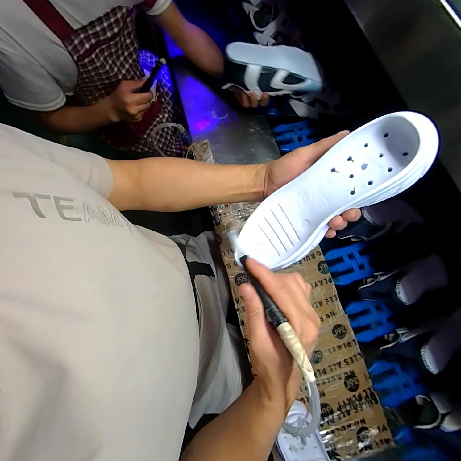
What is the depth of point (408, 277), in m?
0.460
